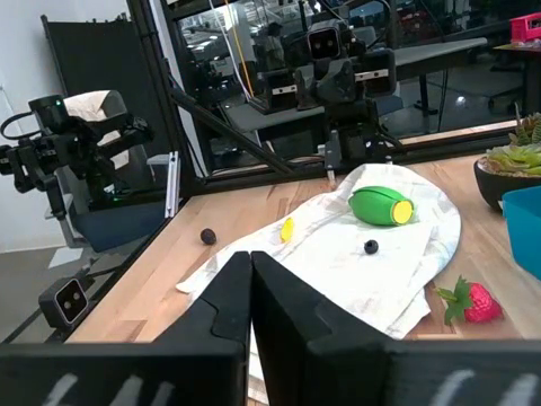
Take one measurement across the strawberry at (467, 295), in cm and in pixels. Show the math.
True size ≈ 3.5 cm
Endpoints: (462, 278), (475, 321)
Size in pixels = √((475 − 462)² + (321 − 278)²) = 45 px
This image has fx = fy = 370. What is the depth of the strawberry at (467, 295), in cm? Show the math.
Depth = focal length × true size / size in pixels = 370 × 3.5 / 45 = 28.8 cm
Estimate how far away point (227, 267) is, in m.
0.09
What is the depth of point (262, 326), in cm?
8.7
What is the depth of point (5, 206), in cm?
316.1
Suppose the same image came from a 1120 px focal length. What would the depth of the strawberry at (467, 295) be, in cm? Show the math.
Depth = focal length × true size / size in pixels = 1120 × 3.5 / 45 = 87.1 cm
